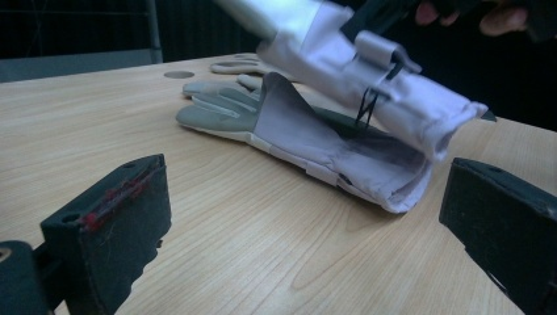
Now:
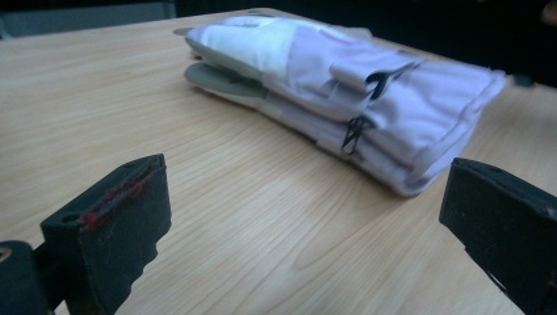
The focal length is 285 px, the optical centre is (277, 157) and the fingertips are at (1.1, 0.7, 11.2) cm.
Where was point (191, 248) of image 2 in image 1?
[190, 274]
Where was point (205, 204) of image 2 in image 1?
[202, 231]
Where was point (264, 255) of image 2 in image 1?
[262, 278]
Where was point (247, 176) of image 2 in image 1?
[241, 205]
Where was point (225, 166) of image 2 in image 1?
[219, 196]
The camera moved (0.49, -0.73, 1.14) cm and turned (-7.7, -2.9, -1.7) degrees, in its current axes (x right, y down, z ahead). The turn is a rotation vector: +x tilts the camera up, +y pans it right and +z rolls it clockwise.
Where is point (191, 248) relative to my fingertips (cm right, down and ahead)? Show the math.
Same point in image 1: (190, 274)
Lens distortion: small
With the camera's turn undone = (190, 274) rotated by (7.7, 2.9, 1.7) degrees = (206, 228)
Disparity in y = 228 - 248 = -20 px
Pixels from centre = 228 - 157 = 71 px
Depth = (focal length * move down - pixels from centre * move ahead) / disparity = (285 * (-0.73) - 71 * 1.14) / (-20) = (-208.05 - 80.94) / (-20) = -288.99 / (-20) = 14.4 cm
Right of the camera = (x - centre x) * depth / focal length = (191 - 277) * 14.4 / 285 = -4.3 cm
Down from the camera = (y - centre y) * depth / focal length = (248 - 157) * 14.4 / 285 = 4.6 cm
From the fingertips = (right, down, depth) - fingertips = (-4.3, 4.6, 14.4) - (1.1, 0.7, 11.2) = (-5.4, 3.9, 3.2) cm
If I closed now, would that point be between the fingertips? no
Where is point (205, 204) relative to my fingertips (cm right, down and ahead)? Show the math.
Same point in image 1: (202, 231)
Lens distortion: small
With the camera's turn undone = (202, 231) rotated by (7.7, 2.9, 1.7) degrees = (217, 189)
Disparity in y = 189 - 204 = -15 px
Pixels from centre = 189 - 157 = 32 px
Depth = (focal length * move down - pixels from centre * move ahead) / disparity = (285 * (-0.73) - 32 * 1.14) / (-15) = (-208.05 - 36.48) / (-15) = -244.53 / (-15) = 16.3 cm
Right of the camera = (x - centre x) * depth / focal length = (205 - 277) * 16.3 / 285 = -4.1 cm
Down from the camera = (y - centre y) * depth / focal length = (204 - 157) * 16.3 / 285 = 2.7 cm
From the fingertips = (right, down, depth) - fingertips = (-4.1, 2.7, 16.3) - (1.1, 0.7, 11.2) = (-5.2, 2.0, 5.1) cm
If I closed now, would that point be between the fingertips? no
